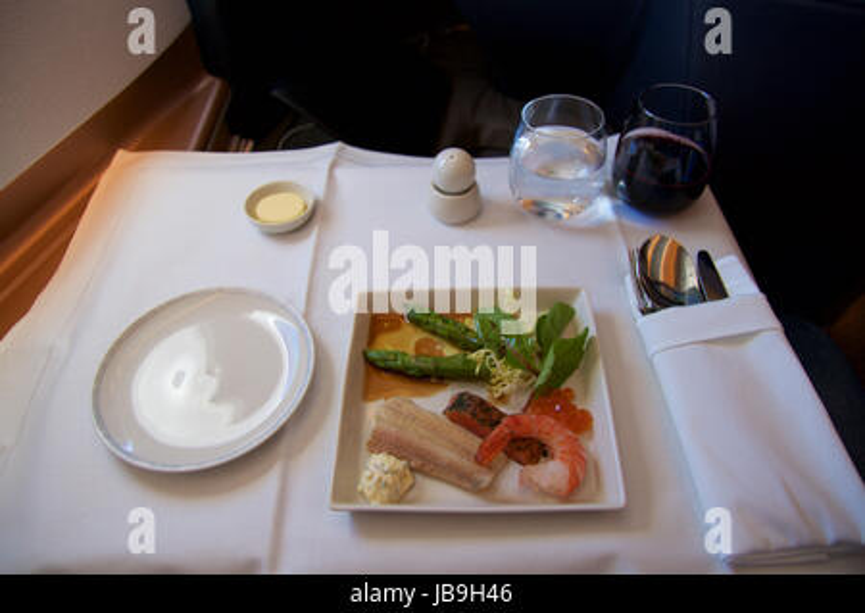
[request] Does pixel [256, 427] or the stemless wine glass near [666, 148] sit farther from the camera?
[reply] The more distant is the stemless wine glass near [666, 148].
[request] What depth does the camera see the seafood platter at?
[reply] Maybe 13.9 inches.
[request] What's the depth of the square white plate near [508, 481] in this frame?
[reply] The depth is 13.3 inches.
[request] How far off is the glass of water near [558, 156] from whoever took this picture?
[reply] It's roughly 18.1 inches from the lens.
